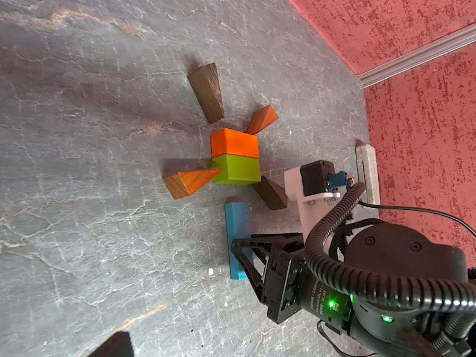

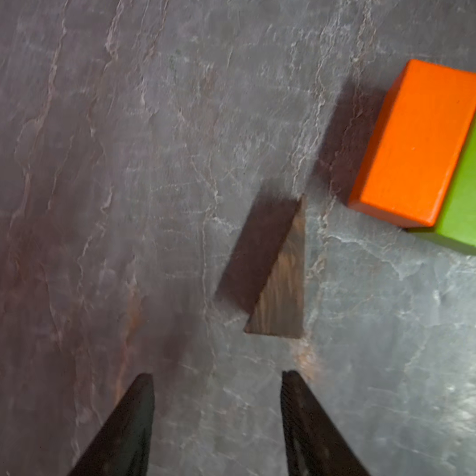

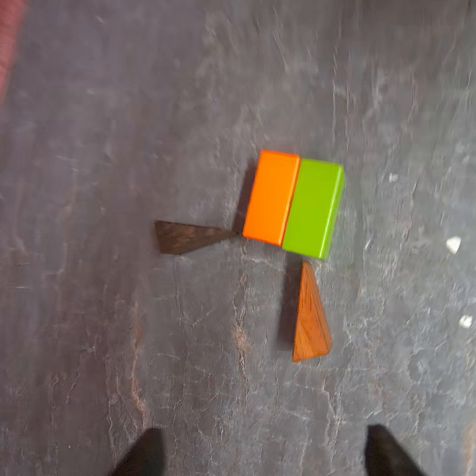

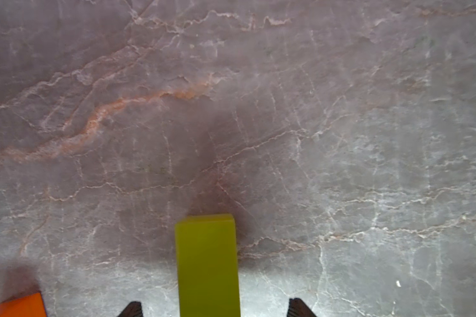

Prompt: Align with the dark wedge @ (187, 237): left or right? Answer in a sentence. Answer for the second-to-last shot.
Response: The answer is left.

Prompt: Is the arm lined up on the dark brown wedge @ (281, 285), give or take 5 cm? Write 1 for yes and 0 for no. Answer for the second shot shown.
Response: 1

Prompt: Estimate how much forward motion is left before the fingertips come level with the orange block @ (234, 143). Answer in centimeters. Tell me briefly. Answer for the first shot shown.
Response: 26.1 cm ahead.

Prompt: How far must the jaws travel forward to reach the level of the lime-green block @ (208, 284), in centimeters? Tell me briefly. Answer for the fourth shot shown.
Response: Approx. 1.4 cm.

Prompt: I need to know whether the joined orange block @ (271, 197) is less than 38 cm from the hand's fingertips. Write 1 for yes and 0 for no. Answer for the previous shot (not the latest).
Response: 1

